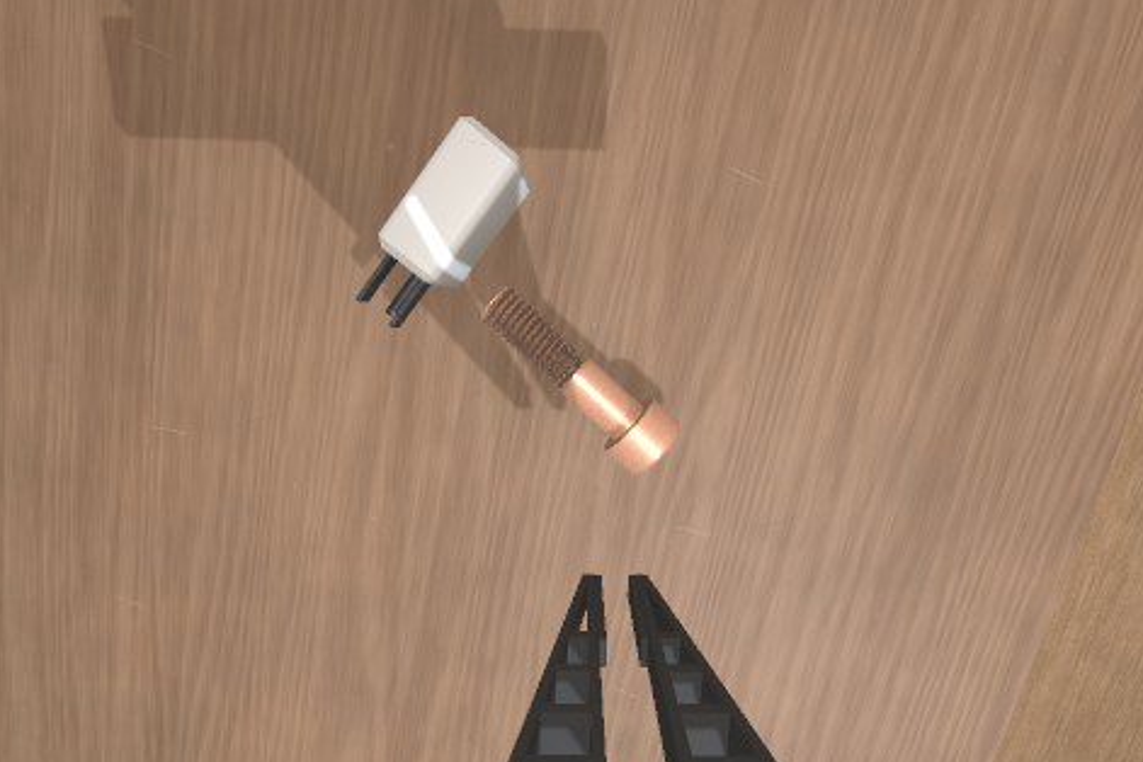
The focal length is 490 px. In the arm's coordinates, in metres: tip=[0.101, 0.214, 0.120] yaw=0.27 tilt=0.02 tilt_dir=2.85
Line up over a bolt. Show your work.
Bolt: at (586, 384)
Where the gripper would land: (606, 508)
Error right in the picture ≈ -0.008 m
Error up in the picture ≈ 0.050 m
Picture right, in the arm's axes = (cos(yaw), sin(yaw)) = (cos(0.27), sin(0.27)) = (0.964, 0.267)
Picture up, in the arm's axes = (-sin(yaw), cos(yaw)) = (-0.267, 0.964)
Move = error right · picture right + error up · picture up = -0.008 · (0.964, 0.267) + 0.050 · (-0.267, 0.964) = (-0.021, 0.046) m
New position = tip + move = (0.101, 0.214) + (-0.021, 0.046) = (0.080, 0.260) m
Distance to move = √((-0.021)² + 0.046²) = 0.051 m
Lined up already (within 0.02 m)? 0.051 ≥ 0.02, so no
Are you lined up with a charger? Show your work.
Charger: at (450, 214)
Where the gripper would land: (606, 508)
Error right in the picture ≈ -0.049 m
Error up in the picture ≈ 0.100 m
Picture right, in the arm's axes = (cos(yaw), sin(yaw)) = (cos(0.27), sin(0.27)) = (0.964, 0.267)
Picture up, in the arm's axes = (-sin(yaw), cos(yaw)) = (-0.267, 0.964)
Move = error right · picture right + error up · picture up = -0.049 · (0.964, 0.267) + 0.100 · (-0.267, 0.964) = (-0.074, 0.083) m
New position = tip + move = (0.101, 0.214) + (-0.074, 0.083) = (0.027, 0.297) m
Distance to move = √((-0.074)² + 0.083²) = 0.111 m
Lined up (within 0.02 m)? 0.111 ≥ 0.02, so no
